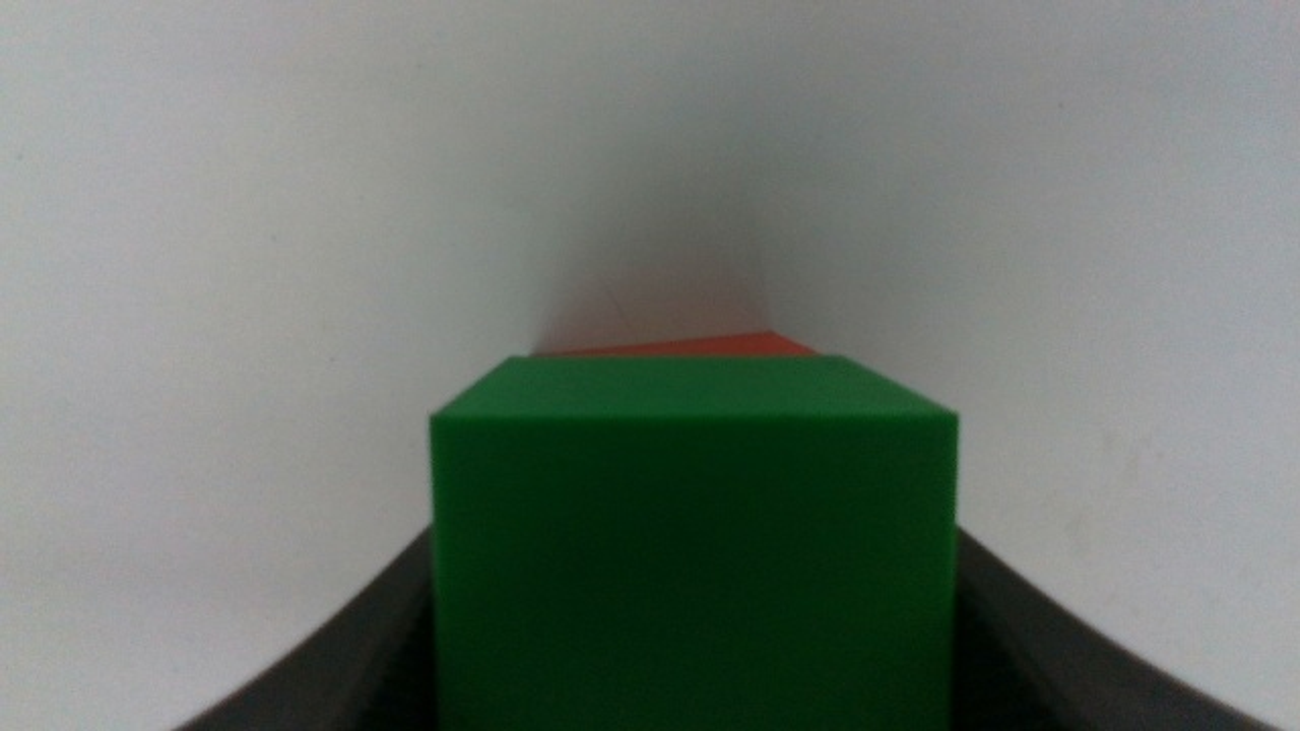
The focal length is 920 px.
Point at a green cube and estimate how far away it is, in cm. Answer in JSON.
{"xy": [691, 549], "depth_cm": 9.4}
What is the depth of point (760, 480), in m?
0.094
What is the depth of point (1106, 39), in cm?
17.9
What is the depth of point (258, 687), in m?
0.081
